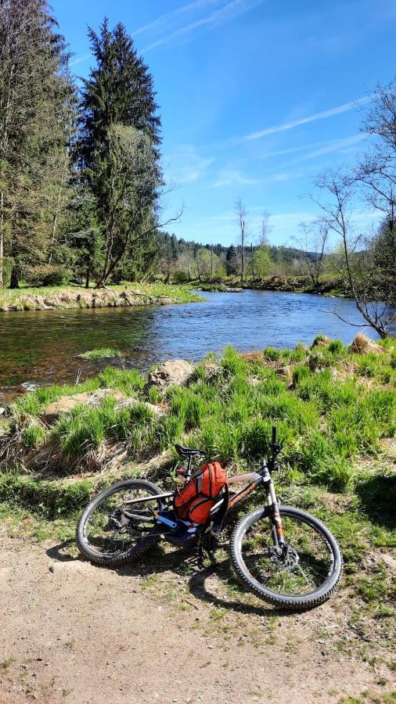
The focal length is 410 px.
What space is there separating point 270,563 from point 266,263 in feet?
233

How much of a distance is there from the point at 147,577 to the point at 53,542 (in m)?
1.12

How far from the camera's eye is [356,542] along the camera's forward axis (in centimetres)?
329

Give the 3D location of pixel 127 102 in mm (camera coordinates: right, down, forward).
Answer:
(-6492, -22848, 37906)

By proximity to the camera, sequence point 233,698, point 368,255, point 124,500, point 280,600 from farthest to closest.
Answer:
point 368,255 > point 124,500 > point 280,600 > point 233,698

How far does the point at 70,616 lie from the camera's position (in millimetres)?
2943

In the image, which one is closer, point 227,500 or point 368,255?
point 227,500

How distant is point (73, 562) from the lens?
11.8 feet

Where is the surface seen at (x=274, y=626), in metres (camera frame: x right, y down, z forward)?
(0.51, 1.84, 2.78)

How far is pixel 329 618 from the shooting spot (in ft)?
9.16

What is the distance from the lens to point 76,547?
3875 mm

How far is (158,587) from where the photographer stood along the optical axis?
128 inches

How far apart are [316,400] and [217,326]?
1486cm

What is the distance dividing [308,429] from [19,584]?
10.4ft

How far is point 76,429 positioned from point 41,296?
71.7 feet

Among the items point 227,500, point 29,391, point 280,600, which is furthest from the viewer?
point 29,391

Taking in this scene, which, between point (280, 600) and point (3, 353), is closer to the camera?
point (280, 600)

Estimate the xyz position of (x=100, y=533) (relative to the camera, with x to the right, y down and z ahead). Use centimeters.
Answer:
(-94, 175, 399)

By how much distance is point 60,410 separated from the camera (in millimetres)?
5605

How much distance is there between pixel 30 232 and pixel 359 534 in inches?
1052

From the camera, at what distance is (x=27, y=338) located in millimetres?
14906

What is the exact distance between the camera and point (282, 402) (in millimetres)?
5117

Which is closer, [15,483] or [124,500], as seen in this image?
[124,500]
